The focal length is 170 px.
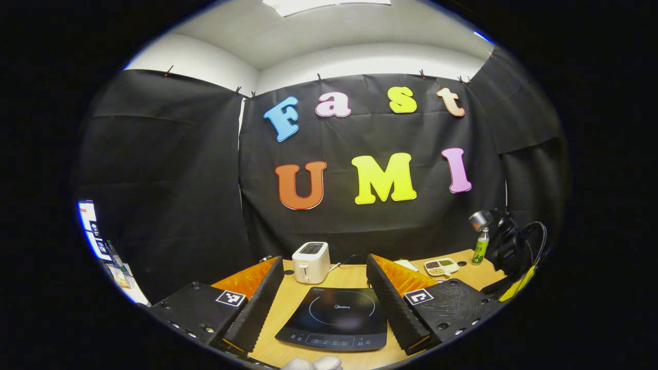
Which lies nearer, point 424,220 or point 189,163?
point 189,163

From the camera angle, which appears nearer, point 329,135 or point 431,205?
point 431,205

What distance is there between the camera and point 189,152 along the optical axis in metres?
0.62

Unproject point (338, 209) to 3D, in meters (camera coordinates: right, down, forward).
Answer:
(0.063, 0.139, 0.889)

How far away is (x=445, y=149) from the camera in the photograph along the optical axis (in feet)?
2.51

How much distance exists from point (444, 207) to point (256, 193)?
112.4 centimetres

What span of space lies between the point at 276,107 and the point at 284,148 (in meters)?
0.38

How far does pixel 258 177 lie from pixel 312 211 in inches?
16.35

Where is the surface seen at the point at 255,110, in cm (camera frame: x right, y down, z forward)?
(-52.8, -64.3, 101.4)

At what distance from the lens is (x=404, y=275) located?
3.84 inches

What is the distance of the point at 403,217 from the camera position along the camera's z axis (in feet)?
2.64

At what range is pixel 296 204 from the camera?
0.93m

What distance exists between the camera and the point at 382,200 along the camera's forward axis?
850mm

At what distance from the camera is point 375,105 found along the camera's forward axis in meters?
0.88

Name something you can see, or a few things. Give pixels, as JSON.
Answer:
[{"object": "cooktop", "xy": [336, 318]}]

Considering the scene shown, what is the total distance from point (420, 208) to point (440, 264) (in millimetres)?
366

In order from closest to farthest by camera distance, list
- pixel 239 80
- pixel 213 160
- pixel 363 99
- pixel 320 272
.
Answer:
1. pixel 320 272
2. pixel 213 160
3. pixel 363 99
4. pixel 239 80

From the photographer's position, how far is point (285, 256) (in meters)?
0.92
